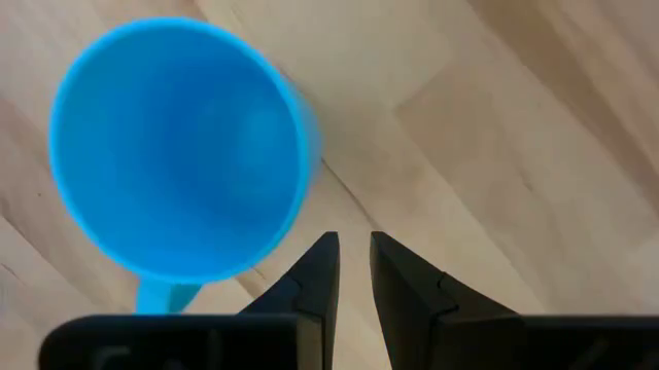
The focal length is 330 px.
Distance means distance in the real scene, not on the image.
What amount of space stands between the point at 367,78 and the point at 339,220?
84 millimetres

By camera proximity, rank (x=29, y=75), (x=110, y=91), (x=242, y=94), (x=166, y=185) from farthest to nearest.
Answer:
(x=29, y=75), (x=242, y=94), (x=166, y=185), (x=110, y=91)

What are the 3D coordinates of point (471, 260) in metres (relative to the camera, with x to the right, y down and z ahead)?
(0.088, 0.044, 0.204)

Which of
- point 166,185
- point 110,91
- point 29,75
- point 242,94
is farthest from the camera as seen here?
point 29,75

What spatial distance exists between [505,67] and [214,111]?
0.160 m

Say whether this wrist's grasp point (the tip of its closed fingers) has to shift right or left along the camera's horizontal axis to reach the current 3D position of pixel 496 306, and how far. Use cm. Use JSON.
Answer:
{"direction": "right", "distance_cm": 2.1}

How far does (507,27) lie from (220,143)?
16.8cm

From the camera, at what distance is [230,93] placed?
0.175 metres

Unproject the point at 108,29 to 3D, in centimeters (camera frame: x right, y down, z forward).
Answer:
(-12.7, -9.2, 19.3)

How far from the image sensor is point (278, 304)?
61 millimetres

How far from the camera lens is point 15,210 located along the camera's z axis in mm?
216

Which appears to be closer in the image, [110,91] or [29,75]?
[110,91]

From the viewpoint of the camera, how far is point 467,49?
183 mm

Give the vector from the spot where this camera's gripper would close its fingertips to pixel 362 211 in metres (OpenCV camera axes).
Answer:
(0.011, -0.004, 0.093)

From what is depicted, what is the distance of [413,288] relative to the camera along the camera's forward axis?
68 millimetres

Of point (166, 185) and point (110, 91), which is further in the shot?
point (166, 185)

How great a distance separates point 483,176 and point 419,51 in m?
0.080

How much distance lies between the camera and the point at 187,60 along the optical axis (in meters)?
0.135

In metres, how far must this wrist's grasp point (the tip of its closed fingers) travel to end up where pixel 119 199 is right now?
0.092

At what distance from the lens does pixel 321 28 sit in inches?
7.31

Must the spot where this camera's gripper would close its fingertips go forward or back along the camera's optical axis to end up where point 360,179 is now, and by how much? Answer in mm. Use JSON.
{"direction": "forward", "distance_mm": 90}

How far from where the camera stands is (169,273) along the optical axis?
114 mm

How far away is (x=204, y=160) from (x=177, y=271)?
8.0 centimetres

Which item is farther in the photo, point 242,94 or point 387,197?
point 387,197

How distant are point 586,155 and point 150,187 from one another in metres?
0.228

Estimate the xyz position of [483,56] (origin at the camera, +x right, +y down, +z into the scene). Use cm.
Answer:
(8.6, -7.3, 18.3)

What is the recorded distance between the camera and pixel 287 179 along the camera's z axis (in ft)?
0.638
